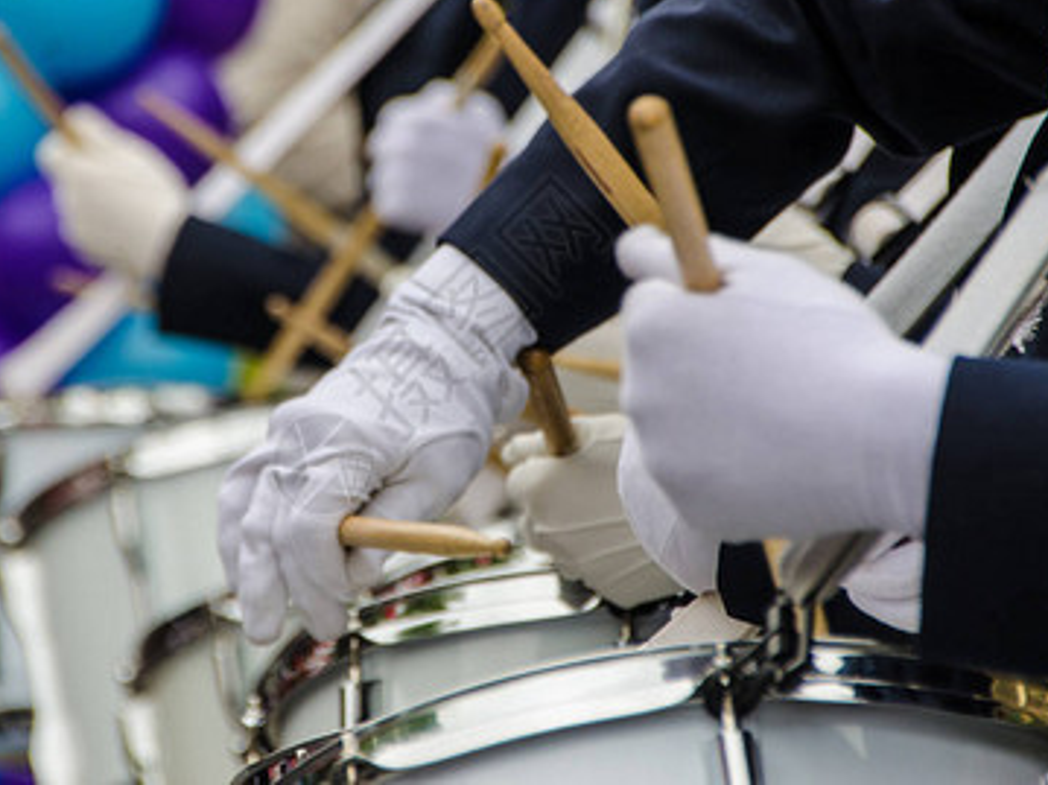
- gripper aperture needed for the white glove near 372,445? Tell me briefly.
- Something like 0.09 m.
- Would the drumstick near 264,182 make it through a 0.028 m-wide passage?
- Yes.
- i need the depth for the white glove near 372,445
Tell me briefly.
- Roughly 1.65 m.
